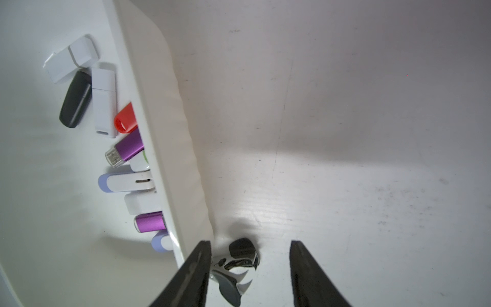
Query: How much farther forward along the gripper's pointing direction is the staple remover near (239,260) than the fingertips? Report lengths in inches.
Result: 1.5
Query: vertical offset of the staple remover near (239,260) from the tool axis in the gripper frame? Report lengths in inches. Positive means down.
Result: 2.6
